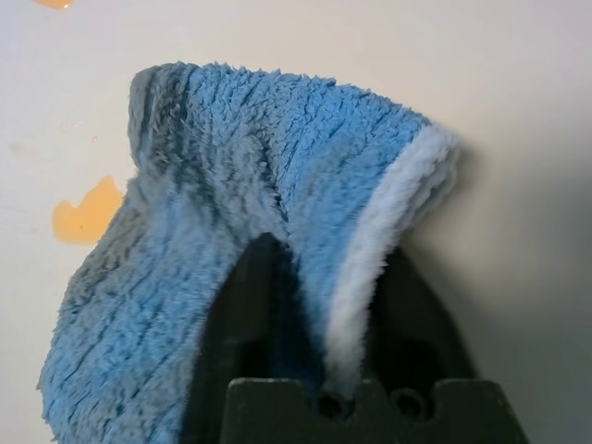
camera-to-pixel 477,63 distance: 13.2 cm
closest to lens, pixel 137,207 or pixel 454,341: pixel 454,341
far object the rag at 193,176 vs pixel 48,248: pixel 48,248
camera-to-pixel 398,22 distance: 14.3 cm
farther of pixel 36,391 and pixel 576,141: pixel 36,391
